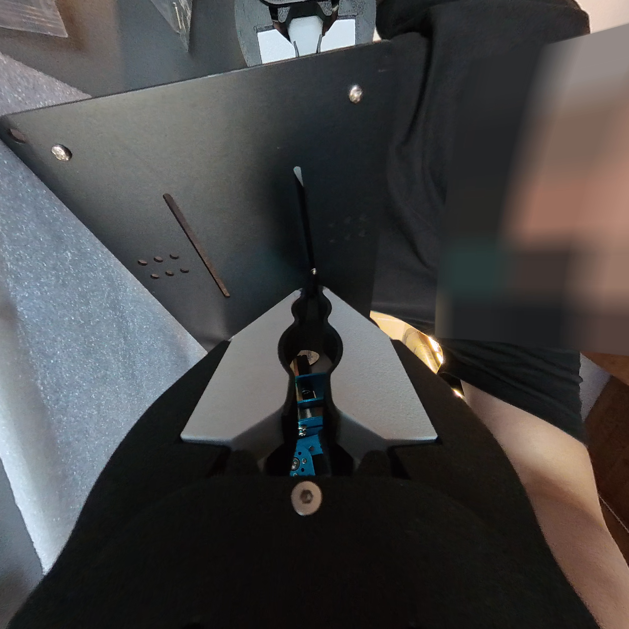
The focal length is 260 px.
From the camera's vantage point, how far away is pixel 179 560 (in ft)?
0.140

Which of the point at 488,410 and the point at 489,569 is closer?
the point at 489,569

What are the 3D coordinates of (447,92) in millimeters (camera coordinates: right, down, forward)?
(148, -248, 295)

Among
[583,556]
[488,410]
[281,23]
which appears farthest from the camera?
[488,410]

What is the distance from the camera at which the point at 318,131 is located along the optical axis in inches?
3.94

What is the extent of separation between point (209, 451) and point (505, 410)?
406 millimetres

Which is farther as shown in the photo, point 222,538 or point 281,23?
point 281,23

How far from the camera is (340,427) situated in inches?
2.78

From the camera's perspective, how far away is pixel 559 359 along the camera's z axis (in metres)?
0.343

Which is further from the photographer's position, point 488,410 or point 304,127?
point 488,410

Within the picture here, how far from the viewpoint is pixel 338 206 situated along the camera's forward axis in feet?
0.416

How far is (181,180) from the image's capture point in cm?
10.5

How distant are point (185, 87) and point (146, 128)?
0.019m

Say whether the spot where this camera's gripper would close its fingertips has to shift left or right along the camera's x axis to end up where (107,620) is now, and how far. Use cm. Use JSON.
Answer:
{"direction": "left", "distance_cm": 2.9}

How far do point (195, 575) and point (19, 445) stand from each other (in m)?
0.110

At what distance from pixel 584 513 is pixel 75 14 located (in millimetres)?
522

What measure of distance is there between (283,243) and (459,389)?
15.24 inches

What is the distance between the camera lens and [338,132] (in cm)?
10.2

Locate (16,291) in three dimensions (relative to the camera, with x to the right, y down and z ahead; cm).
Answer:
(-10.6, -0.8, 9.4)

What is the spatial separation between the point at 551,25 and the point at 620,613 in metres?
0.531

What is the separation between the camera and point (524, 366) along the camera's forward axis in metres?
0.348

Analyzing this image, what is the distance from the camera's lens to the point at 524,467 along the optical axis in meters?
0.313

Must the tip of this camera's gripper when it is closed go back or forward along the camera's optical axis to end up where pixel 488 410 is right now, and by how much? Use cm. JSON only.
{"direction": "forward", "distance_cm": 20.3}

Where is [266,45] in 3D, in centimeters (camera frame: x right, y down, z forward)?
(-3.3, -18.8, 18.4)

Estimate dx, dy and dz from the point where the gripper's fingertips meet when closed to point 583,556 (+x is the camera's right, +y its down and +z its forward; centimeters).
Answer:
(24.1, 23.0, 8.3)

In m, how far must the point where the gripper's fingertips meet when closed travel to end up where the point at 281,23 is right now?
0.189

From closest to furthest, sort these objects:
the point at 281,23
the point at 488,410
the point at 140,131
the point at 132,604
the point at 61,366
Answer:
the point at 132,604, the point at 140,131, the point at 61,366, the point at 281,23, the point at 488,410
